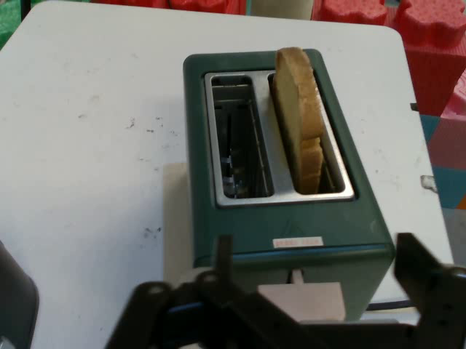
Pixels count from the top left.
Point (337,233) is 17.0 cm above the work surface.
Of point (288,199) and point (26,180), point (288,199) is higher.
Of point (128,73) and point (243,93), point (243,93) is higher.
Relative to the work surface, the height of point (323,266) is 16.0 cm.
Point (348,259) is 16.5 cm above the work surface.
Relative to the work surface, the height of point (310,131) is 20.0 cm.
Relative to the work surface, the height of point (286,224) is 17.0 cm.
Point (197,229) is 16.7 cm above the work surface.
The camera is 40.6 cm above the work surface.
